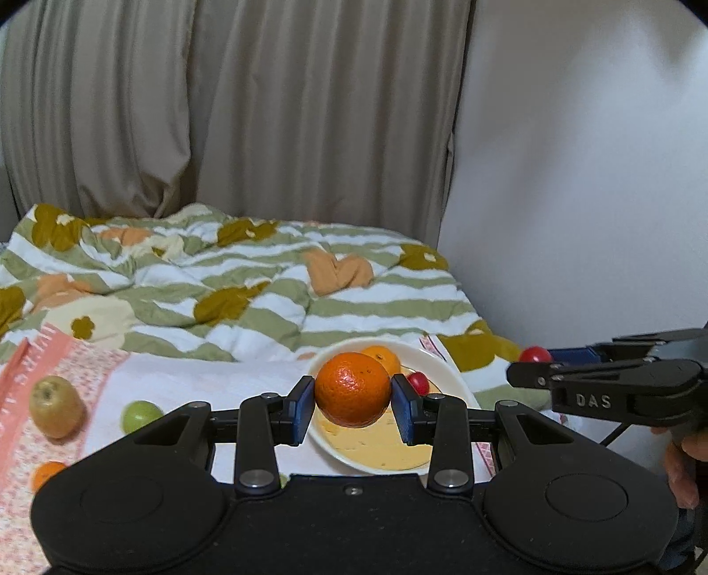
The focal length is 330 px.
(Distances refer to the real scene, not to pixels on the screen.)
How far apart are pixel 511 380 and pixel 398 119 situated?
1.358 m

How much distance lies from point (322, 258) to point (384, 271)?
0.662 ft

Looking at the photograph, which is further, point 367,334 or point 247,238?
point 247,238

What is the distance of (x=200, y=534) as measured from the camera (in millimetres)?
42

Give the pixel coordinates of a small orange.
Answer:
(48, 474)

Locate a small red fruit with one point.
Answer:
(418, 383)

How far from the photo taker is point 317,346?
74.2 cm

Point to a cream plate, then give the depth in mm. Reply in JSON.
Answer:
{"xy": [443, 372], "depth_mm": 410}

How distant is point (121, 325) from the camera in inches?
25.63

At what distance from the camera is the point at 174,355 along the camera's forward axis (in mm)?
631

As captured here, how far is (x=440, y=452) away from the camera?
0.074 meters

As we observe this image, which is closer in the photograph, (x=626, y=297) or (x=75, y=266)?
(x=626, y=297)

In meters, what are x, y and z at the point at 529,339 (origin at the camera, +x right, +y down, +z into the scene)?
(0.532, 0.095, 0.911)

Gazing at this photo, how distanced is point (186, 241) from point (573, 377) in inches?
44.74

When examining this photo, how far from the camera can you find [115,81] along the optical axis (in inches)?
31.25

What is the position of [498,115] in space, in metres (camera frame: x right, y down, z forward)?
(0.508, -0.686, 0.949)

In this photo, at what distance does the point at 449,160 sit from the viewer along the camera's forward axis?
125.5 cm

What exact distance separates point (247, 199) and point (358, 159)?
521mm

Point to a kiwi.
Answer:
(56,400)

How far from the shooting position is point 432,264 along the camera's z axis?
3.773 ft
